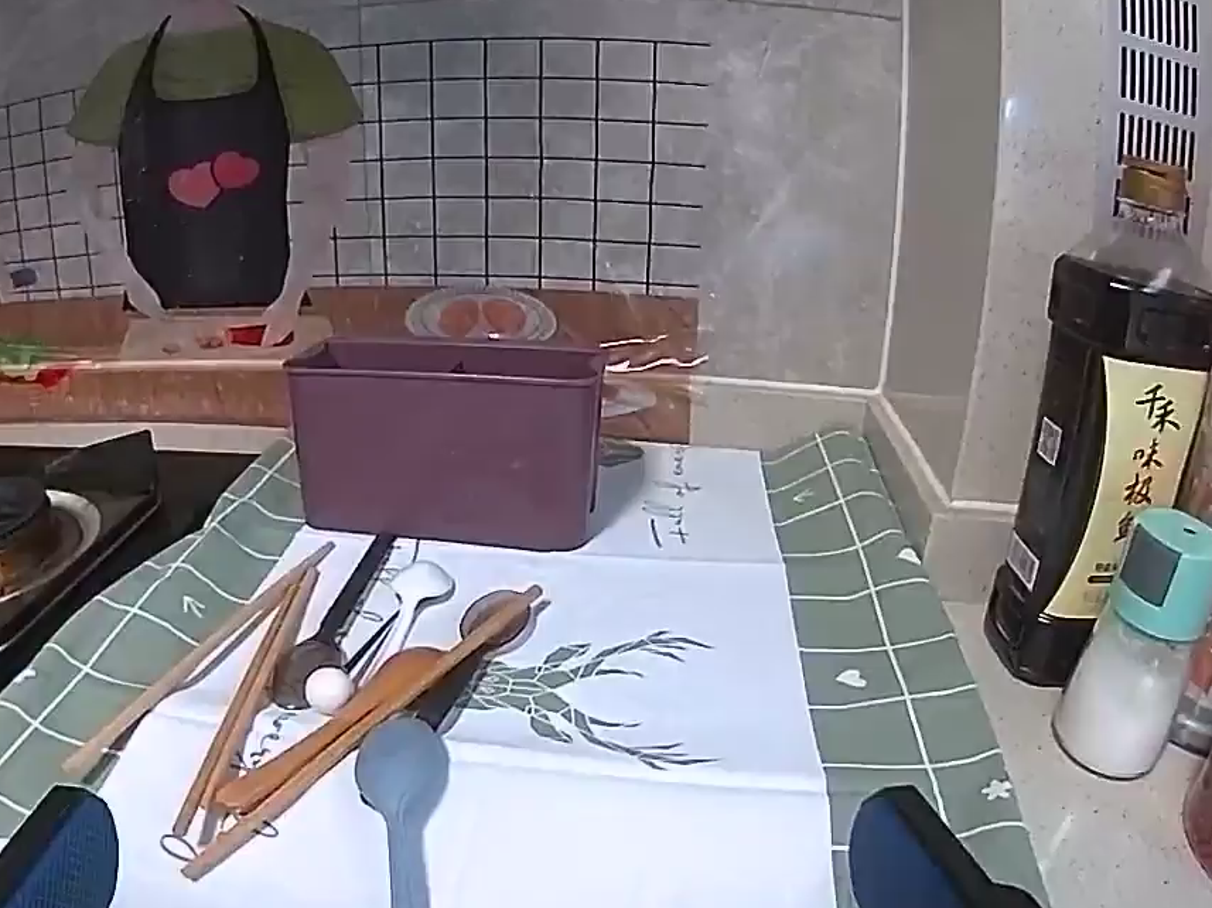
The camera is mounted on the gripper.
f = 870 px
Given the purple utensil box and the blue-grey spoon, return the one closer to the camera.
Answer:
blue-grey spoon
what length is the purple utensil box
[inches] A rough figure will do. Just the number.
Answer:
7
